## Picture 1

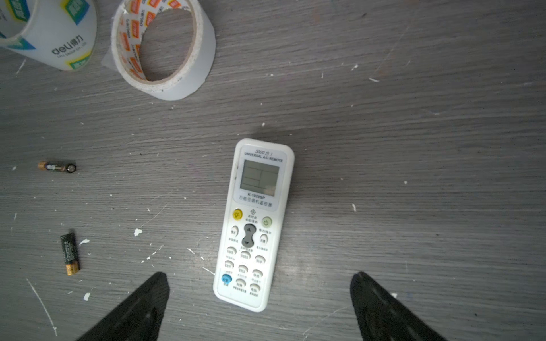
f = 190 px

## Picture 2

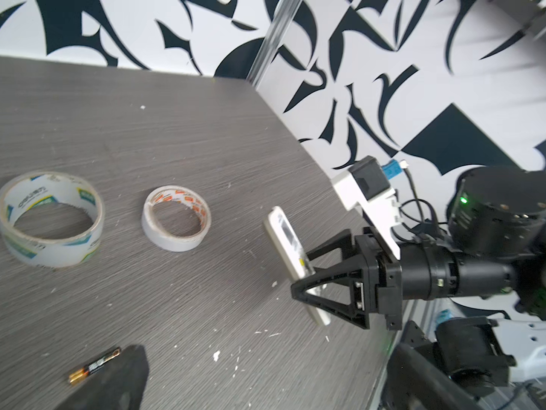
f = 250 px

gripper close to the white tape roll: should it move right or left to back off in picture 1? right
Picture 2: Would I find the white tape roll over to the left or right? left
